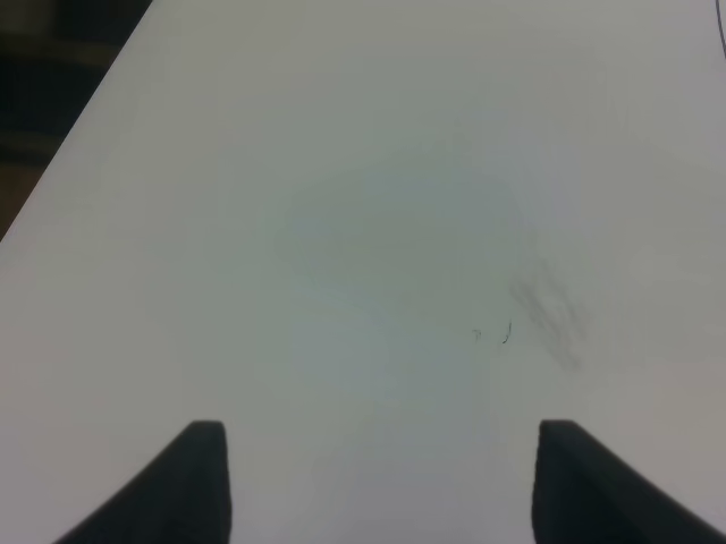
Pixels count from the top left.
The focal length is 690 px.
The point at <455, 433> appears at a camera distance of 0.36 meters.
Measured in 3D, the distance from the point at <213, 329> to the point at <494, 430> is 0.16 meters.
Of the point at <632, 59> and the point at <494, 430>, the one nearer the lens is the point at <494, 430>.
The distance from the camera to the point at <36, 228> comes out to 0.42 meters.
Between the point at <553, 43> and the point at <667, 354>, the nearer to the camera turns out to be the point at <667, 354>.
Straight-line distance, the point at <455, 433> to the point at <632, 59>: 0.33 meters.
The camera sees the point at <213, 329> at a depth of 0.39 meters.
